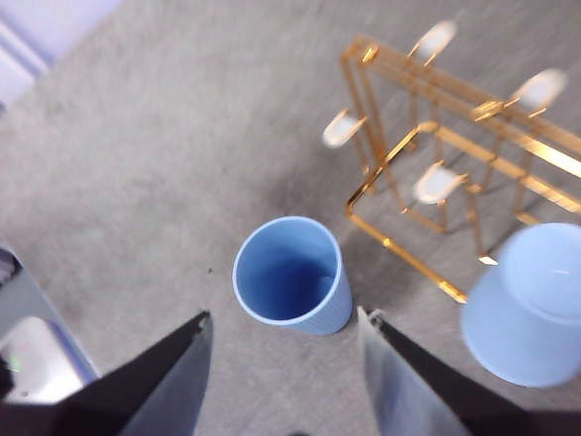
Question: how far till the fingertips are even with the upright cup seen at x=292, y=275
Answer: Around 26.3 centimetres forward.

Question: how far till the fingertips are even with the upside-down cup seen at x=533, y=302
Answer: Around 9.4 centimetres forward.

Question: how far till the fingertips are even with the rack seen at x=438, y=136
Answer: Around 34.6 centimetres forward.

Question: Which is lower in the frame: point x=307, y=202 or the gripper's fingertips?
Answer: In the frame, the gripper's fingertips appear lower than point x=307, y=202.

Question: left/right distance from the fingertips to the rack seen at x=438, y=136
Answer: My estimate is 14.4 centimetres to the right.

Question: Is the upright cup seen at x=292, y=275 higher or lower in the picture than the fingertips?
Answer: In the picture, the upright cup seen at x=292, y=275 appears higher than the fingertips.

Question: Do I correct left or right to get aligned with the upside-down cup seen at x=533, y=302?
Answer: Going by the photo, right.

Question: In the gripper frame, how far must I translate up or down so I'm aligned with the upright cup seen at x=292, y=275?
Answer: The gripper's vertical error to the upright cup seen at x=292, y=275, expressed in its own frame, is 10.9 centimetres down.

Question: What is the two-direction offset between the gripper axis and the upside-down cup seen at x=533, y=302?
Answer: It's 12.0 centimetres to the right and 4.0 centimetres down in the gripper's frame.

